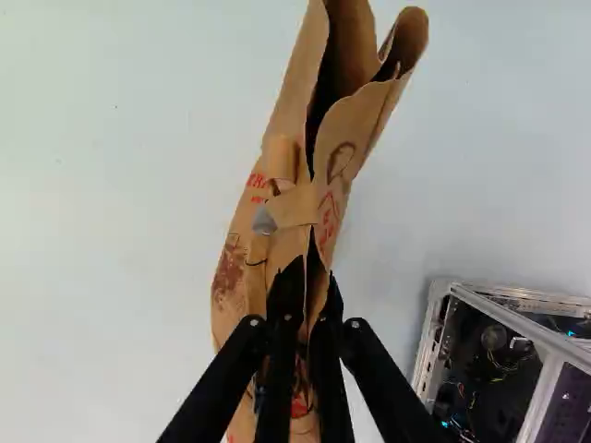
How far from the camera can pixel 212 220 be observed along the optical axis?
21.87 inches

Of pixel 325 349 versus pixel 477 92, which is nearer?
pixel 325 349

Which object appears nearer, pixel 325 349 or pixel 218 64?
pixel 325 349

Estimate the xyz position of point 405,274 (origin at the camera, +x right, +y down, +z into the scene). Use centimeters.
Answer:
(26.1, 11.0, 55.4)

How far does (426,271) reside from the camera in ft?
1.82

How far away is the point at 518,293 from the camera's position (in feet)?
1.64

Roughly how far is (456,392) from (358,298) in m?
0.29

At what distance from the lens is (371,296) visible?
1.838 feet

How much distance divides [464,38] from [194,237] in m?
0.81

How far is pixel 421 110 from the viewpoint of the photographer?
514mm

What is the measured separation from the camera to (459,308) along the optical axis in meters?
0.46

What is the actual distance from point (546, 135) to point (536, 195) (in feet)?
0.48

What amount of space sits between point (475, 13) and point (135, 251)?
40.02 inches

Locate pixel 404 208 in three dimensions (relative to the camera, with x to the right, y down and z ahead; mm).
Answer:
(250, -56, 537)

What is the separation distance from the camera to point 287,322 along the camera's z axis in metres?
0.12

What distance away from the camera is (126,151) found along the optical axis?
53.5 centimetres

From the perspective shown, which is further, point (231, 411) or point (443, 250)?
point (443, 250)
